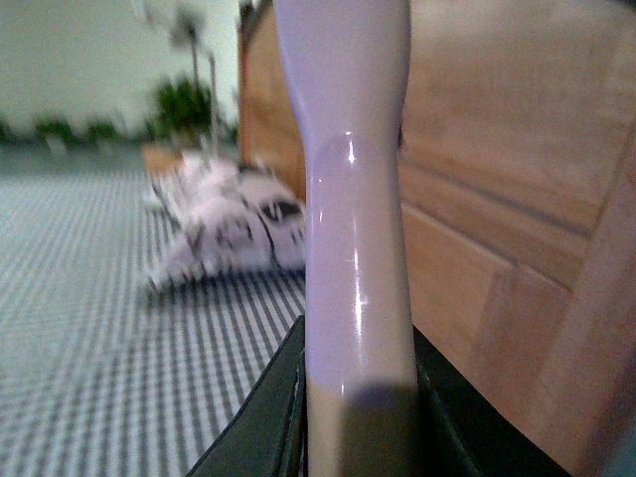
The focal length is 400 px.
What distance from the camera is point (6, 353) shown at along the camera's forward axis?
58.1 centimetres

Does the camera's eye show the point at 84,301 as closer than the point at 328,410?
No

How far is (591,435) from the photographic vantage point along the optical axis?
1.249ft

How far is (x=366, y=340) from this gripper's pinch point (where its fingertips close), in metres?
0.022

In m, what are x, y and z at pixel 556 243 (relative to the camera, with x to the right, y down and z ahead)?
(0.242, 0.001, 0.399)

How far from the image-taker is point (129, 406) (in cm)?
51.3

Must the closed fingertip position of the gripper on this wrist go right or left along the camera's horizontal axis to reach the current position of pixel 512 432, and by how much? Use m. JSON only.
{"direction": "right", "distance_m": 0.024}

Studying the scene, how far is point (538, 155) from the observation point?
0.414 meters

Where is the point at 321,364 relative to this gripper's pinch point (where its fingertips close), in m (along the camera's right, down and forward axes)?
(-0.007, 0.002, -0.021)

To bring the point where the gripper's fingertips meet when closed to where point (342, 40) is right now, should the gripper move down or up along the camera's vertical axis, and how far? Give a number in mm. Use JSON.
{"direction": "up", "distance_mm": 76}

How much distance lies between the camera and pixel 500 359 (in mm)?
475

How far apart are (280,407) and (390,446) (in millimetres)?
22

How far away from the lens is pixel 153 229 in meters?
1.028

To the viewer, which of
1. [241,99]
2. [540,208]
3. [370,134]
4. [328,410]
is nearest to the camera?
[328,410]

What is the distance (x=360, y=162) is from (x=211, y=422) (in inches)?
19.51

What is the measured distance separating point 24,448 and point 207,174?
23.75 inches

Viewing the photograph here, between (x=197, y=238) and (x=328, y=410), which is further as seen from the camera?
(x=197, y=238)

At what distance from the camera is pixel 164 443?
0.466 metres

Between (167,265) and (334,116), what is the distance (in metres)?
0.684

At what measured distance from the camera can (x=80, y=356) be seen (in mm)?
589

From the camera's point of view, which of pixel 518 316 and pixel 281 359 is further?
pixel 518 316

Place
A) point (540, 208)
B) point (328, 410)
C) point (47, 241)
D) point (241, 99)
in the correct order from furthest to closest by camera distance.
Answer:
point (241, 99) > point (47, 241) > point (540, 208) > point (328, 410)

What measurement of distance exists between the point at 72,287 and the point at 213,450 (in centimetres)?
83.1

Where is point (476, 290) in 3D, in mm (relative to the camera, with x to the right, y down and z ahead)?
(202, 61, 504)

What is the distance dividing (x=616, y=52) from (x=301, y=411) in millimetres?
419

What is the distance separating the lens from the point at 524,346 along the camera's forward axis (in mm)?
442

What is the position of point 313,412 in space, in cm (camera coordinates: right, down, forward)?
(-0.1, 3.4, 7.8)
